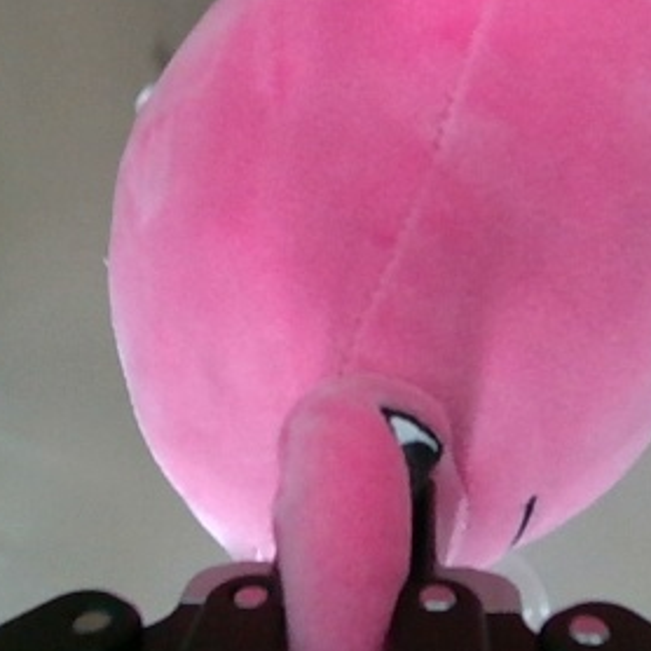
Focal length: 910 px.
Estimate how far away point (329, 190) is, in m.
0.166
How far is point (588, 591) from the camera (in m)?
0.780
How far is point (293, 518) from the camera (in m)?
0.125
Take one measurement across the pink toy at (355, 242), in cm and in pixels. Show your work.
True span ≈ 12.8 cm
Endpoints: (160, 80), (625, 466)
Apparent span = √((625 - 160)² + (466 - 80)²) = 604 px
